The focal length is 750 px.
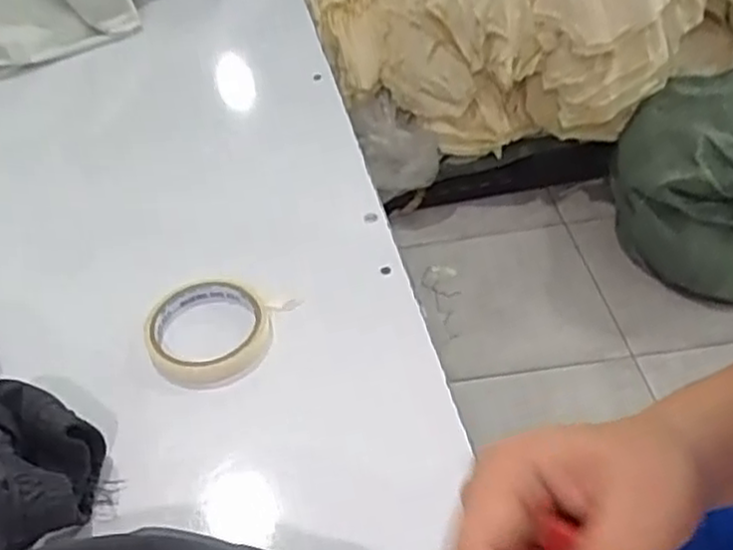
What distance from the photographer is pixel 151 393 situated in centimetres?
50.9

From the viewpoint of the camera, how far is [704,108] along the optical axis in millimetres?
1463

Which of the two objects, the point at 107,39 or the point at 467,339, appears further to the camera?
the point at 467,339

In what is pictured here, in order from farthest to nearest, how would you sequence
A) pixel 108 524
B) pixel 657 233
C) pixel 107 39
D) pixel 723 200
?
pixel 657 233 > pixel 723 200 > pixel 107 39 > pixel 108 524

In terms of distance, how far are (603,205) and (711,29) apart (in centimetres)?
43.4

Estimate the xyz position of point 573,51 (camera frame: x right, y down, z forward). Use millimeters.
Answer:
(419, -455, 1553)

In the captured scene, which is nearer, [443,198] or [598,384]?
[598,384]

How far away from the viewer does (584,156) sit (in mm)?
1801

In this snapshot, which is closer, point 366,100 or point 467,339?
point 467,339

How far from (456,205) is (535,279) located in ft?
1.017

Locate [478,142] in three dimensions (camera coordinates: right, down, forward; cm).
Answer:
(25.7, -30.4, 174.7)

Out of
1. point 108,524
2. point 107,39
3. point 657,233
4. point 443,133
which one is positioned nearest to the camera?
point 108,524

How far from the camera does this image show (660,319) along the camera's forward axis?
1509 millimetres

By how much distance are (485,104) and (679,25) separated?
1.358 ft

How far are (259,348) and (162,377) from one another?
70 millimetres

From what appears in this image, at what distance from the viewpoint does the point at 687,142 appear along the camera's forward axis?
4.726 ft

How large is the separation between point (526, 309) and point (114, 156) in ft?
2.797

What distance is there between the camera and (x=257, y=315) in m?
0.554

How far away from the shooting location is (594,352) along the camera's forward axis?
147.3 cm

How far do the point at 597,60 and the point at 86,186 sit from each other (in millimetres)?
1034

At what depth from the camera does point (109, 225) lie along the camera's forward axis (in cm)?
143.8

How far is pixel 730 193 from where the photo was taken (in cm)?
138.2

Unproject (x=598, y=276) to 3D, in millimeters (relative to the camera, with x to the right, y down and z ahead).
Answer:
(488, 3, 1616)
